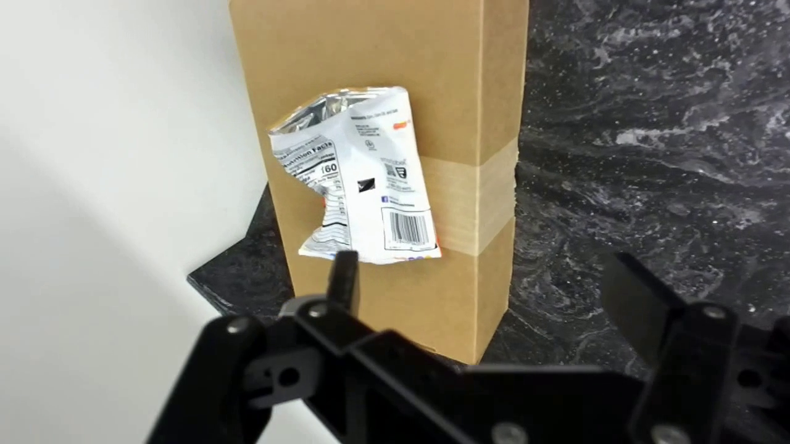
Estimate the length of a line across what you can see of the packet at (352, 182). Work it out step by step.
True size ≈ 13.7 cm
Edge pixels: (334, 93), (369, 263)
Size in the image = √((369 - 334)² + (263 - 93)²) = 174 px
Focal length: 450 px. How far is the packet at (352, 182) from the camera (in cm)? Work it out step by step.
Depth = focal length · true size / size in the image = 450 · 13.7 / 174 = 35.4 cm
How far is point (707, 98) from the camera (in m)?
0.297
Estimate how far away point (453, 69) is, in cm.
28.8
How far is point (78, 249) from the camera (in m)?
0.548
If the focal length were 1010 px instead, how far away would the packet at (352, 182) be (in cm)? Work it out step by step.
Depth = focal length · true size / size in the image = 1010 · 13.7 / 174 = 79.5 cm
